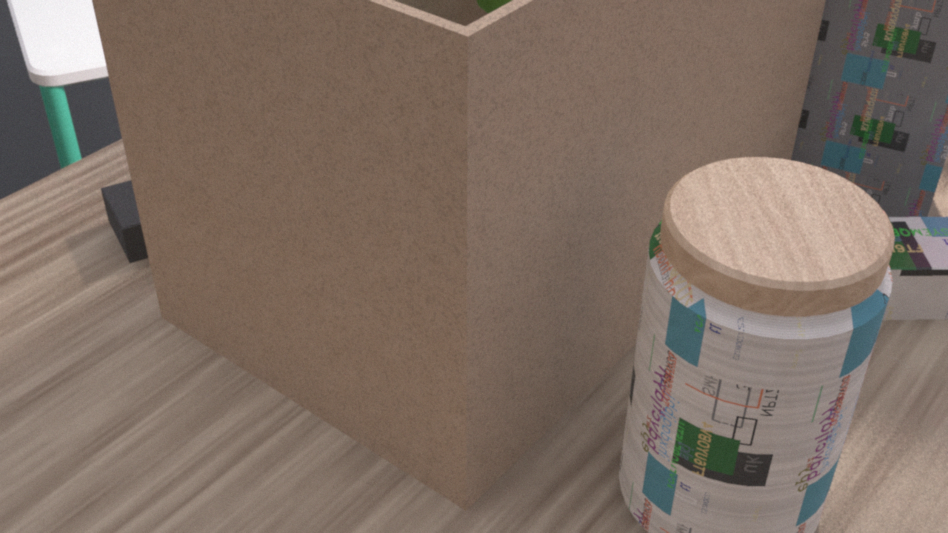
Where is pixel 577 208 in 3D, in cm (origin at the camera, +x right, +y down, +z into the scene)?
(4.1, -2.3, 43.8)

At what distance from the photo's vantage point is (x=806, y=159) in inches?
25.08

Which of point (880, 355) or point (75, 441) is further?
point (880, 355)

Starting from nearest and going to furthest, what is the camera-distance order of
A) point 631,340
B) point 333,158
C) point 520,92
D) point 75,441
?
point 520,92
point 333,158
point 75,441
point 631,340

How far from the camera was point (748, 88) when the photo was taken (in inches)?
21.11

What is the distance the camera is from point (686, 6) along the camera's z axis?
0.444m

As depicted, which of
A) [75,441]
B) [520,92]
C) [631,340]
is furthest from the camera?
[631,340]

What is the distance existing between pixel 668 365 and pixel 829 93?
27.9 cm

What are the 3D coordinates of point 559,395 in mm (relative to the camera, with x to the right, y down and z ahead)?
(39, 59, 499)

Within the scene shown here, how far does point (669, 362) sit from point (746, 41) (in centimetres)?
18.8

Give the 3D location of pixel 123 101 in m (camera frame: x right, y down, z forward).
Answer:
(-0.153, -0.072, 0.481)

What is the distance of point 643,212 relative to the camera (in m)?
0.493

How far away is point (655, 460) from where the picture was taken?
0.427m

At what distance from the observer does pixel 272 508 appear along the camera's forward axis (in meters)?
0.467

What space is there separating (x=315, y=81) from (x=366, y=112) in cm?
2.5

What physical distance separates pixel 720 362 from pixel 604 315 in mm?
129

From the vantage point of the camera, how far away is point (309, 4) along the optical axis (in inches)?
14.59

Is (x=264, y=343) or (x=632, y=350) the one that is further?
(x=632, y=350)

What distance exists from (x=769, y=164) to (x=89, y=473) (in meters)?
0.315

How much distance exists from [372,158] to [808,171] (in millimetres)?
161

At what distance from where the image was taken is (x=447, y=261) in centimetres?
39.1

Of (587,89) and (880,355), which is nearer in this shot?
(587,89)

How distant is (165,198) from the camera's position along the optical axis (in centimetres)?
50.0
